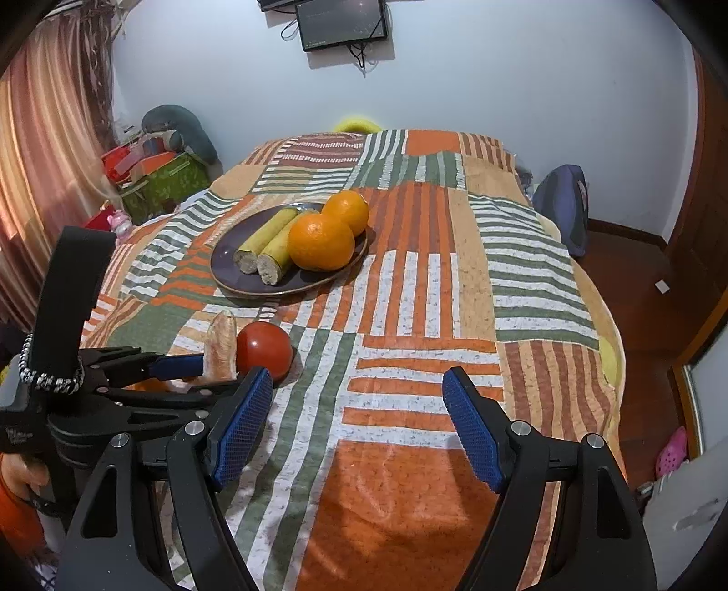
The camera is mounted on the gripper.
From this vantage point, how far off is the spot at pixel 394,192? 40.4 cm
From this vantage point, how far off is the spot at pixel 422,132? 54.5 cm
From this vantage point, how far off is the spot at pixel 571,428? 15.1 cm
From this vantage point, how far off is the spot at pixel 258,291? 27.3 cm
